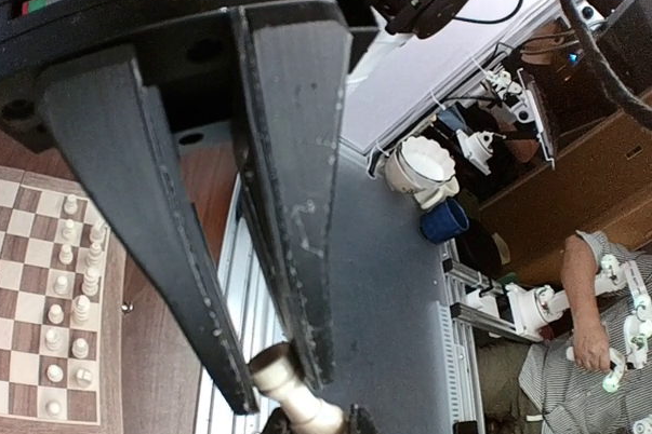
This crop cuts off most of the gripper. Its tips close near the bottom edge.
What's the distance from the claw tips to the checkered board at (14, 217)? I need it in centimetres. Return JSON.
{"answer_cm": 39.6}
